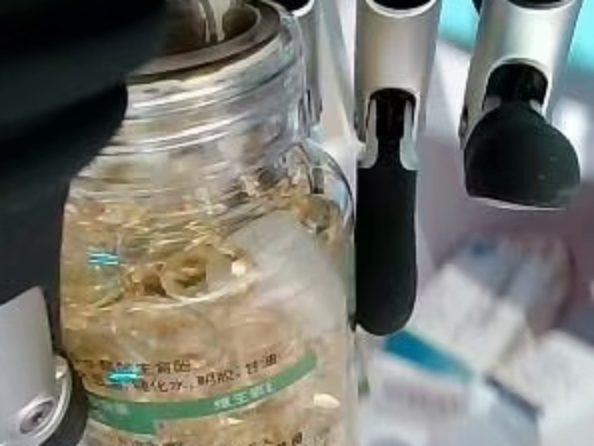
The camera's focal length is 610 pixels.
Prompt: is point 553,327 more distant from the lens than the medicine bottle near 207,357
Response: yes

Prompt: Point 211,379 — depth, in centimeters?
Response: I'd say 8.4 centimeters.

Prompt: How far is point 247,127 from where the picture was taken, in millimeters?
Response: Estimated at 83 millimeters.

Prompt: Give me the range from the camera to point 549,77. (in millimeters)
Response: Point 549,77 sits about 109 millimeters away.

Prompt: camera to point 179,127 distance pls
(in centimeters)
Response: 7.8 centimeters or so.

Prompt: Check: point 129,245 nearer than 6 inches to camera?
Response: yes

